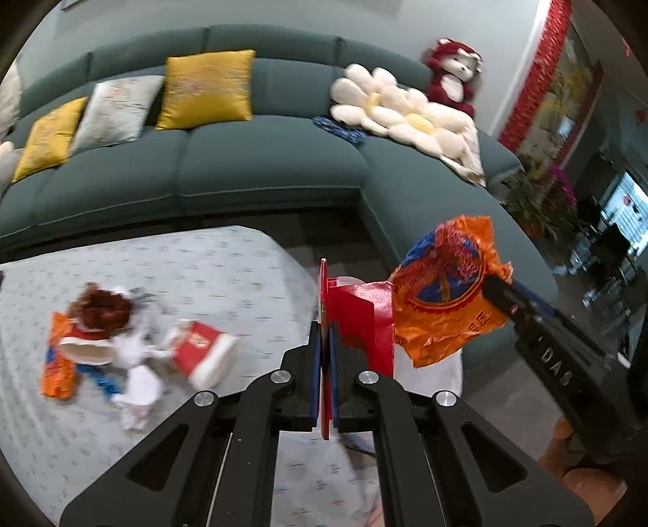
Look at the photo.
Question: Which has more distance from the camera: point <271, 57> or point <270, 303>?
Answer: point <271, 57>

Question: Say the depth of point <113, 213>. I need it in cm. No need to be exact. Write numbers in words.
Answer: sixty-two centimetres

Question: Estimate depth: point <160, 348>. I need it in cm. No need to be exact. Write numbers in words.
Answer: twenty-nine centimetres

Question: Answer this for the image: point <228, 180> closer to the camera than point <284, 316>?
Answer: no

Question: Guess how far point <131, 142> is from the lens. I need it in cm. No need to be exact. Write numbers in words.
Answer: sixty-nine centimetres

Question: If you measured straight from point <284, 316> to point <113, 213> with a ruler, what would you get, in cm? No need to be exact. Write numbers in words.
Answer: seventy-six centimetres

